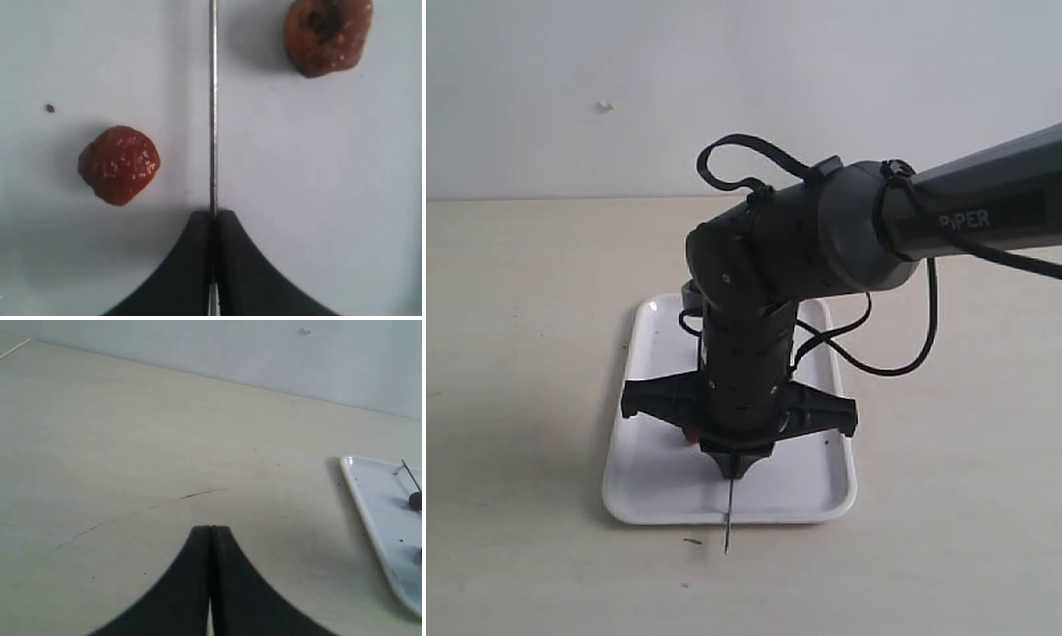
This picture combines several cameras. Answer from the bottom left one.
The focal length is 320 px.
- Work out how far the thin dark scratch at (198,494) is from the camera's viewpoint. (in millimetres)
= 407
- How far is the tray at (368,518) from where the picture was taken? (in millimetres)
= 421
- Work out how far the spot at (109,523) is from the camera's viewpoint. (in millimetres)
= 346
